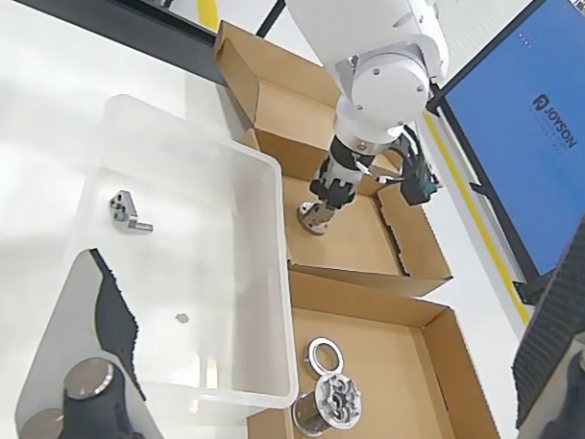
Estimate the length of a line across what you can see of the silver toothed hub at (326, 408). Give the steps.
Real size ≈ 4.9 cm
Endpoints: (319, 378), (331, 428)
Size in pixels = sqrt((331 - 319)^2 + (428 - 378)^2) = 51 px
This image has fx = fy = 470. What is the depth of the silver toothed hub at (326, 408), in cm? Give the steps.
Depth = focal length * real size / size in pixels = 470 * 4.9 / 51 = 45.2 cm
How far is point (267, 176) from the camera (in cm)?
54.9
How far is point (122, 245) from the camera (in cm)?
45.3
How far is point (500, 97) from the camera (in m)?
3.415
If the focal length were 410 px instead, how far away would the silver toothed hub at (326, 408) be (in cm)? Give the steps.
Depth = focal length * real size / size in pixels = 410 * 4.9 / 51 = 39.4 cm
